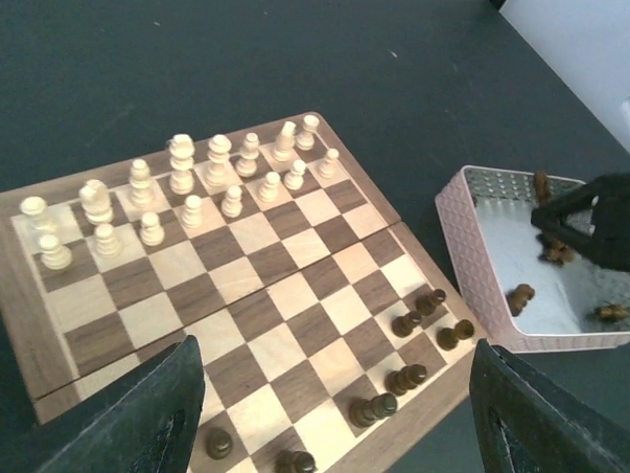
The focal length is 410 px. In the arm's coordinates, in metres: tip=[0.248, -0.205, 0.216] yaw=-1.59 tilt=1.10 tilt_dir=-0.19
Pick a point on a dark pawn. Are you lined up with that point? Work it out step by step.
Dark pawn: pixel (412, 376)
Going straight down, the gripper lands at: (240, 454)
Gap right in the image: about 0.095 m
Gap up in the image: about 0.044 m
Image right, in the arm's axes = (cos(yaw), sin(yaw)) = (cos(-1.59), sin(-1.59)) = (-0.019, -1.000)
Image up, in the arm's axes = (-sin(yaw), cos(yaw)) = (1.000, -0.019)
Move = gap right * image right + gap up * image up = 0.095 * (-0.019, -1.000) + 0.044 * (1.000, -0.019) = (0.042, -0.096) m
Goal = tip + move = (0.248, -0.205) + (0.042, -0.096) = (0.290, -0.301) m
Distance to move = sqrt(0.042^2 + (-0.096)^2) = 0.105 m
Lined up (within 0.02 m)? 0.105 >= 0.02, so no
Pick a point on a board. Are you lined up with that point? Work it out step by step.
Board: pixel (288, 290)
Going straight down, the gripper lands at: (240, 454)
Gap right in the image: about 0.019 m
Gap up in the image: about 0.107 m
Image right, in the arm's axes = (cos(yaw), sin(yaw)) = (cos(-1.59), sin(-1.59)) = (-0.019, -1.000)
Image up, in the arm's axes = (-sin(yaw), cos(yaw)) = (1.000, -0.019)
Move = gap right * image right + gap up * image up = 0.019 * (-0.019, -1.000) + 0.107 * (1.000, -0.019) = (0.107, -0.021) m
Goal = tip + move = (0.248, -0.205) + (0.107, -0.021) = (0.355, -0.226) m
Distance to move = sqrt(0.107^2 + (-0.021)^2) = 0.109 m
Lined up (within 0.02 m)? 0.109 >= 0.02, so no
